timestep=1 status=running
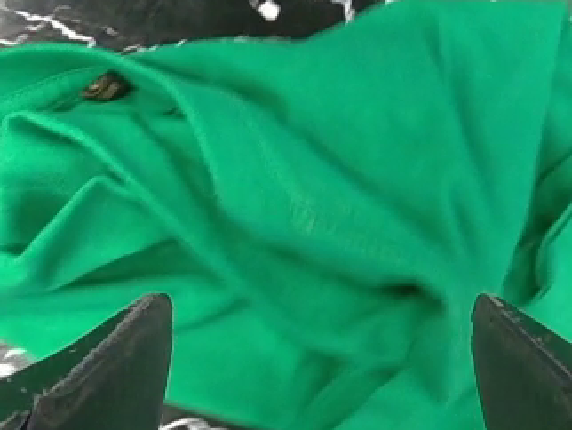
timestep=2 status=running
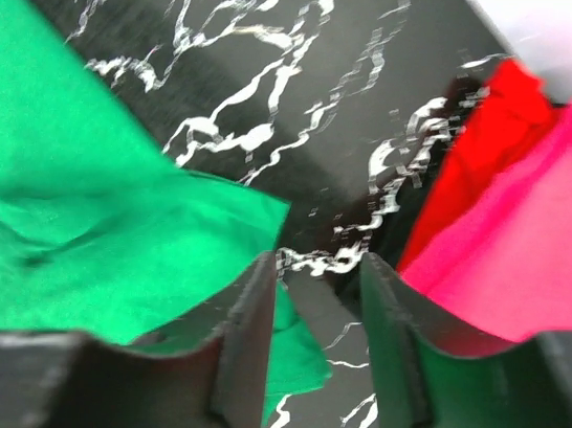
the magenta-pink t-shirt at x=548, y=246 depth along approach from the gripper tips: 4 centimetres.
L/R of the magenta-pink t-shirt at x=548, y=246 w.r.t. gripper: Right.
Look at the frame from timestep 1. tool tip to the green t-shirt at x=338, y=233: 4 centimetres.
